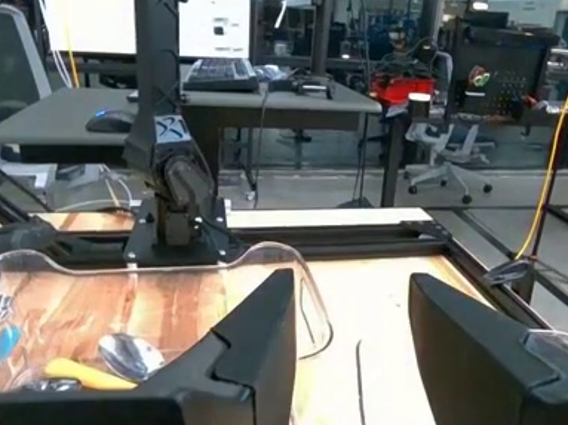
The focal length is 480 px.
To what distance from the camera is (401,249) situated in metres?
0.66

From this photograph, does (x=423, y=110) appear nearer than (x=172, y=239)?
No

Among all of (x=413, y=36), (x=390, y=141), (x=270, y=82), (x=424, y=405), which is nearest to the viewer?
(x=424, y=405)

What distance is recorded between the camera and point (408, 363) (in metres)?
0.45

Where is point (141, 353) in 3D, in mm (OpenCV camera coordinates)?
(-118, 118, 411)

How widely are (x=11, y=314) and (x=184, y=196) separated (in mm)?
213

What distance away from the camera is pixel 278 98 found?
1020 millimetres

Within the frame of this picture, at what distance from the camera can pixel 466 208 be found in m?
3.23

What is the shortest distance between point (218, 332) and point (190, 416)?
3.9cm

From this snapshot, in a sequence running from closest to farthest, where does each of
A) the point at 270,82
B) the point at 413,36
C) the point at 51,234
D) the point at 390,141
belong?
1. the point at 51,234
2. the point at 270,82
3. the point at 390,141
4. the point at 413,36

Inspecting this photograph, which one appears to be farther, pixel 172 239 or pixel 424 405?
pixel 172 239

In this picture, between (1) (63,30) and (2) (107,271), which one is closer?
(2) (107,271)

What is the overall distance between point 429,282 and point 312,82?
1.07m

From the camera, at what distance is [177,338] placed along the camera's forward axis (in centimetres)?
47.9

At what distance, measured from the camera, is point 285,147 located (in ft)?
12.23

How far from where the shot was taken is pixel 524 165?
11.709 feet

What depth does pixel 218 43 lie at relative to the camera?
295.4 cm

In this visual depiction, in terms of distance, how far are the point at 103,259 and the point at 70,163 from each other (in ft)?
1.47

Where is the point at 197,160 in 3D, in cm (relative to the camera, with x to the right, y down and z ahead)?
(-10.1, -6.2, 57.7)

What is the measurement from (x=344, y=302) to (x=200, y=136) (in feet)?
1.78

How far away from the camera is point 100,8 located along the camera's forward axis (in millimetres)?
2717

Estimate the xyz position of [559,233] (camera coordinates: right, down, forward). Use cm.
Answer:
(176.4, 13.3, 292.7)

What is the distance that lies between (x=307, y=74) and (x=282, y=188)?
2.19 m
